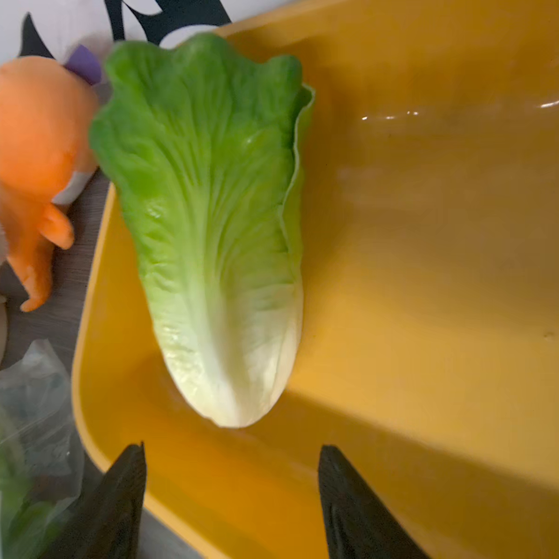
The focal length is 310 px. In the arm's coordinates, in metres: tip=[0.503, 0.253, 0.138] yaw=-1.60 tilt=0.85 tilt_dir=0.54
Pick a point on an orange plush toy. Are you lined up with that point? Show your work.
Orange plush toy: at (37, 101)
Spot straight below the gripper: (335, 412)
Error right in the picture ≈ -0.198 m
Error up in the picture ≈ 0.212 m
Picture right, in the arm's axes = (cos(yaw), sin(yaw)) = (cos(-1.60), sin(-1.60)) = (-0.029, -1.000)
Picture up, in the arm's axes = (-sin(yaw), cos(yaw)) = (1.000, -0.029)
Move = error right · picture right + error up · picture up = -0.198 · (-0.029, -1.000) + 0.212 · (1.000, -0.029) = (0.218, 0.192) m
Goal = tip + move = (0.503, 0.253) + (0.218, 0.192) = (0.721, 0.445) m
Distance to move = √(0.218² + 0.192²) = 0.290 m
Lined up (within 0.02 m)? 0.290 ≥ 0.02, so no
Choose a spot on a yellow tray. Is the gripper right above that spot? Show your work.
Yellow tray: at (497, 375)
Spot straight below the gripper: (335, 412)
Error right in the picture ≈ 0.076 m
Error up in the picture ≈ 0.022 m
Picture right, in the arm's axes = (cos(yaw), sin(yaw)) = (cos(-1.60), sin(-1.60)) = (-0.029, -1.000)
Picture up, in the arm's axes = (-sin(yaw), cos(yaw)) = (1.000, -0.029)
Move = error right · picture right + error up · picture up = 0.076 · (-0.029, -1.000) + 0.022 · (1.000, -0.029) = (0.020, -0.077) m
Goal = tip + move = (0.503, 0.253) + (0.020, -0.077) = (0.523, 0.176) m
Distance to move = √(0.020² + (-0.077)²) = 0.080 m
Lined up (within 0.02 m)? 0.080 ≥ 0.02, so no
